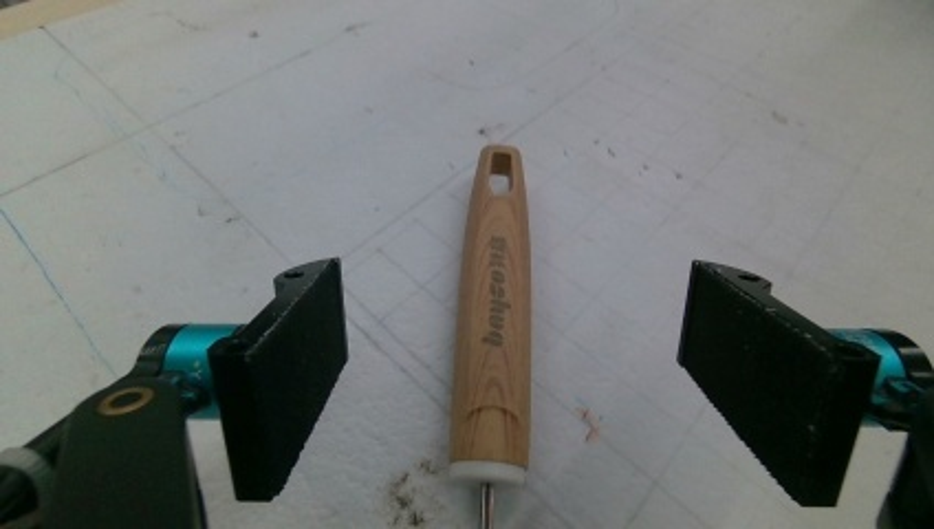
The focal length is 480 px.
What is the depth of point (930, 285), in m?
0.180
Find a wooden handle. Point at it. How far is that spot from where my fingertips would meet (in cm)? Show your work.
Where the fingertips would meet: at (507, 296), depth ~ 11.4 cm
Wooden handle: at (492, 406), depth ~ 13.0 cm
Ahead = object depth - fingertip depth = 13.0 - 11.4 = 1.6 cm
Right of the fingertips ~ -0.3 cm
Down from the fingertips ~ 3.1 cm
Distance = sqrt(ahead**2 + right**2 + down**2) = sqrt(1.6**2 + (-0.3)**2 + 3.1**2) = 3.5 cm
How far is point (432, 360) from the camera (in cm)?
15.9
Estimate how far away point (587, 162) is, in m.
0.217
